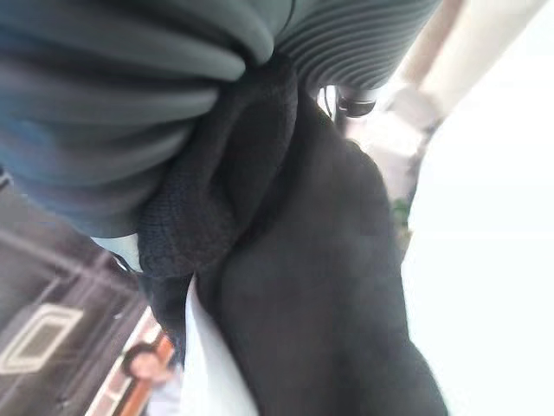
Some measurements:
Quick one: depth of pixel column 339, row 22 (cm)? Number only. 6.5
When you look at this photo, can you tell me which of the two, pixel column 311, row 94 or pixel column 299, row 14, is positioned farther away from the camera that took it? pixel column 311, row 94
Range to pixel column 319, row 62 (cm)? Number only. 7.8
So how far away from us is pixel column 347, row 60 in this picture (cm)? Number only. 7.8
